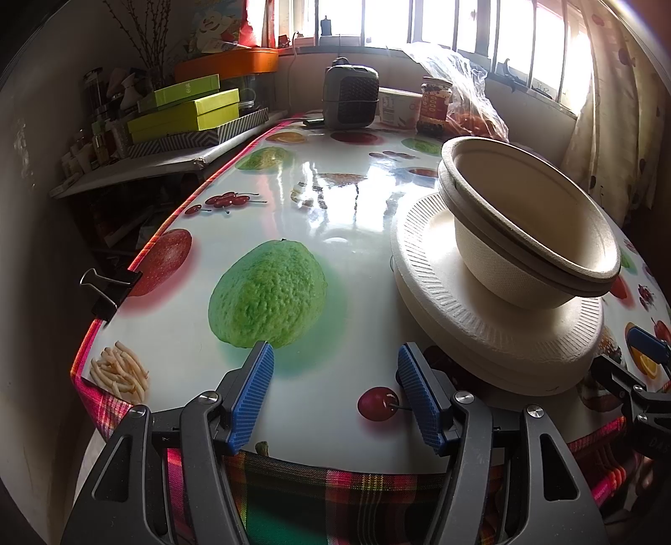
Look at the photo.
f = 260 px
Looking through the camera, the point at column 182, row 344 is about 0.127m away.
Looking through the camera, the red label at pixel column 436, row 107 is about 0.409m away.
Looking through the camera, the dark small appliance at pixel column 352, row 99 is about 0.383m away.
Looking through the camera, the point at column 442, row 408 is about 0.069m away.
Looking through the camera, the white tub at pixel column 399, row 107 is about 0.453m away.
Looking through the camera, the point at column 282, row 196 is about 0.238m away.
